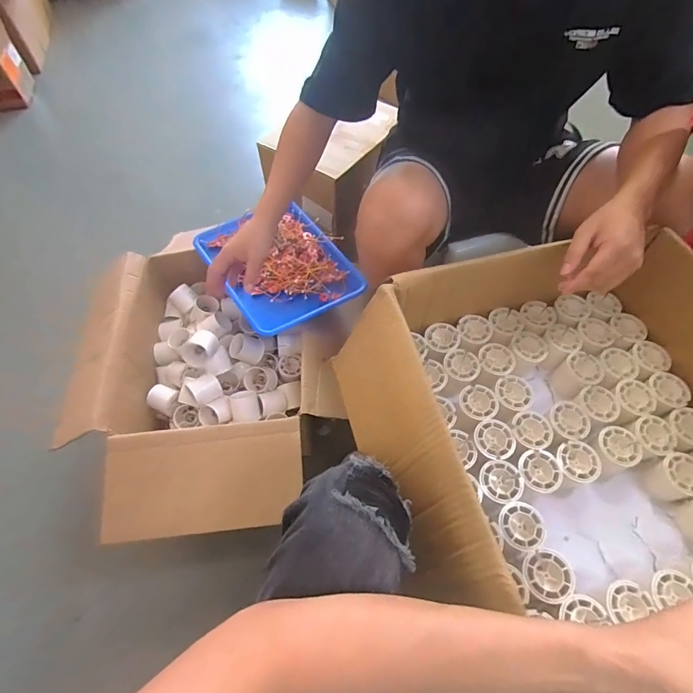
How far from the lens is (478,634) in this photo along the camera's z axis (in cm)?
27.2

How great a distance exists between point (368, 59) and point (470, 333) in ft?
1.620

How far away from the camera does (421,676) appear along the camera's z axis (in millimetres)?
270

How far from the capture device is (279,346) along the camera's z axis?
86.7cm

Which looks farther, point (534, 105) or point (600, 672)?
point (534, 105)

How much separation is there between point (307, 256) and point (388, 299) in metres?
0.399

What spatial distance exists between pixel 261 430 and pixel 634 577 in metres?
0.545

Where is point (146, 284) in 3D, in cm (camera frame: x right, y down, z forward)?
(-43.5, -13.5, 87.9)

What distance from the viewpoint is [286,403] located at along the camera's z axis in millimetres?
815

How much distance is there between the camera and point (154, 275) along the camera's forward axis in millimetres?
895

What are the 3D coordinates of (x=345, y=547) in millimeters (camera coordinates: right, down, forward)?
(-1, 161, 325)

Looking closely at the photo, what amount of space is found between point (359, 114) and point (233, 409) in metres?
0.598

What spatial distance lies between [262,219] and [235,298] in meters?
0.188

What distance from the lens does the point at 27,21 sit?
5.924 ft

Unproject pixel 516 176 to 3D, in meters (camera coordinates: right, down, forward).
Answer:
(0.343, -0.342, 0.817)

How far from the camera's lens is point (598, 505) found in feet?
1.838

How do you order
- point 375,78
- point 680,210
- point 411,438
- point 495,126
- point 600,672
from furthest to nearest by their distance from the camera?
point 495,126, point 375,78, point 680,210, point 411,438, point 600,672

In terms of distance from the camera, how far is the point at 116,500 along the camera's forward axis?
63.4 cm

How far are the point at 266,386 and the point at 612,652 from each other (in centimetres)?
65.9

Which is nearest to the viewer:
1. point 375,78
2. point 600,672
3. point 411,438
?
point 600,672

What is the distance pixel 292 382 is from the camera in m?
0.857

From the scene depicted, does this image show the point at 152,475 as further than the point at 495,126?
No

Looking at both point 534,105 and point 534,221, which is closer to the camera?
point 534,105
